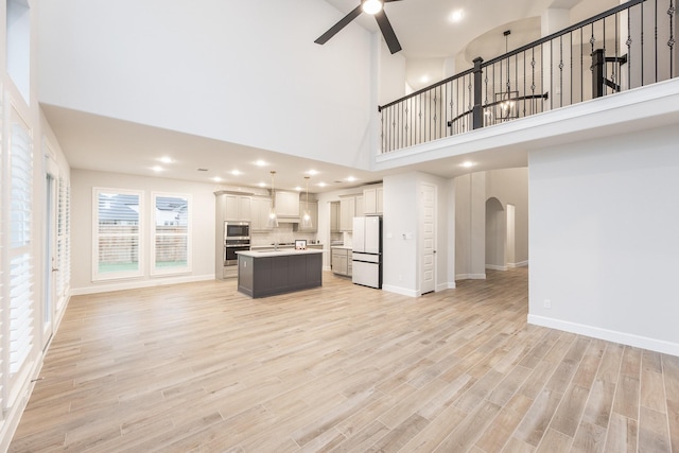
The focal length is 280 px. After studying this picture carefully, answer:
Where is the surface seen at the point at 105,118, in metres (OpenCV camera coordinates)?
(-2.78, -1.29, 3.33)

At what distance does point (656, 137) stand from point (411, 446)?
445 centimetres

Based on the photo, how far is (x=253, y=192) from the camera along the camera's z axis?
28.1ft

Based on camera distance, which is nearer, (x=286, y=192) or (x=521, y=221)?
(x=286, y=192)

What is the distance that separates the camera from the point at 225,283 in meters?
7.45

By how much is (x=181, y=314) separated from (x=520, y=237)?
11.9 m

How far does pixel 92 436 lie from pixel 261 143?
382 centimetres

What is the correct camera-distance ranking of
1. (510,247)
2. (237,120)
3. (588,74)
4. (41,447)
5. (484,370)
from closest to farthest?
(41,447)
(484,370)
(237,120)
(588,74)
(510,247)

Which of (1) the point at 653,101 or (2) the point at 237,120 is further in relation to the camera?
(2) the point at 237,120

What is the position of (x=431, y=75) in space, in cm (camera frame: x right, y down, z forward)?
(261, -429, 796)

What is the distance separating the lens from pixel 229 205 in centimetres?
796

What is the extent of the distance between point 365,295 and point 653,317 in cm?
423

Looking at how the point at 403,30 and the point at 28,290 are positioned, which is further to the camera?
the point at 403,30

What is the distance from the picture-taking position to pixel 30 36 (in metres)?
2.52

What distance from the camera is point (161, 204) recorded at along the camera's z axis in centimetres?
730

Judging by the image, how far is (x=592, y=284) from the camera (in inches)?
150

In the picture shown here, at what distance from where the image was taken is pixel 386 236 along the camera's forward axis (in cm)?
664

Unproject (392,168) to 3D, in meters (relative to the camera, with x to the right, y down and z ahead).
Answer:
(1.09, -1.21, 5.80)

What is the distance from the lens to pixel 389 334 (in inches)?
151

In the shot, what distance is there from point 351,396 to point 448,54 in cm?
771

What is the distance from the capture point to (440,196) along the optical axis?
22.0ft

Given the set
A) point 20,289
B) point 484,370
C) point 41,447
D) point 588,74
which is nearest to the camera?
point 41,447

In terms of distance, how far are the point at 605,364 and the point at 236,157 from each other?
19.3ft
